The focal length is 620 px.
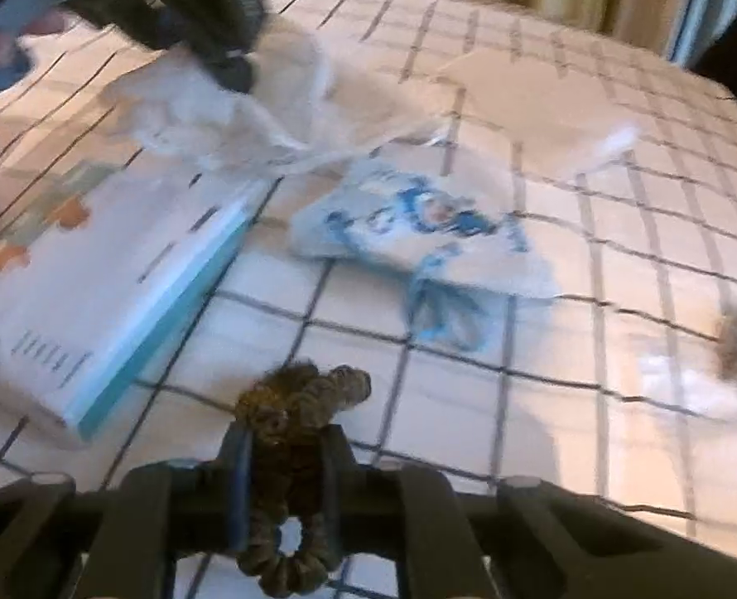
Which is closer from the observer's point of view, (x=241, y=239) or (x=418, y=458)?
(x=418, y=458)

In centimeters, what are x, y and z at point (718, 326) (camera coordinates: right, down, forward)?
(16.1, 1.2, 25.1)

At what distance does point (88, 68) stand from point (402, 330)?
0.28 m

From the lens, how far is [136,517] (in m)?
0.07

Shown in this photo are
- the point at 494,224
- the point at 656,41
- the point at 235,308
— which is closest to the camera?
the point at 235,308

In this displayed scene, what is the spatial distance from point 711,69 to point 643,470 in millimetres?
606

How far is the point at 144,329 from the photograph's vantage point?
0.19 m

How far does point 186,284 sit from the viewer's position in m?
0.21

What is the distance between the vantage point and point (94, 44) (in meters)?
0.38

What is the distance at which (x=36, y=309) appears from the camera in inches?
7.15

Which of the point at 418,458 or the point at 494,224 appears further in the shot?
the point at 494,224

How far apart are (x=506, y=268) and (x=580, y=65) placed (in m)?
0.29

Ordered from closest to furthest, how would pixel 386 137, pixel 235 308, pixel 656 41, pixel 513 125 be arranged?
pixel 235 308, pixel 386 137, pixel 513 125, pixel 656 41

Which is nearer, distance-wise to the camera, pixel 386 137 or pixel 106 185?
pixel 106 185

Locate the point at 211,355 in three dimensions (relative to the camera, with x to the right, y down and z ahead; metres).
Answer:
(-0.053, 0.019, 0.205)

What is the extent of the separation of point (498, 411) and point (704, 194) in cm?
23.0

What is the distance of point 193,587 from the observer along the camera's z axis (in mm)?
142

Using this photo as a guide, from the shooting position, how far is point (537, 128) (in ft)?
1.13

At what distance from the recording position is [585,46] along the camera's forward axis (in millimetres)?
485

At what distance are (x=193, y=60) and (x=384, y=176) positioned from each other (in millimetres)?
99

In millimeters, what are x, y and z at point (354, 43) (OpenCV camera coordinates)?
(-6, -181, 412)

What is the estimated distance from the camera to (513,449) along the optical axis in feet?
0.64

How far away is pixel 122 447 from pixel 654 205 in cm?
28.7
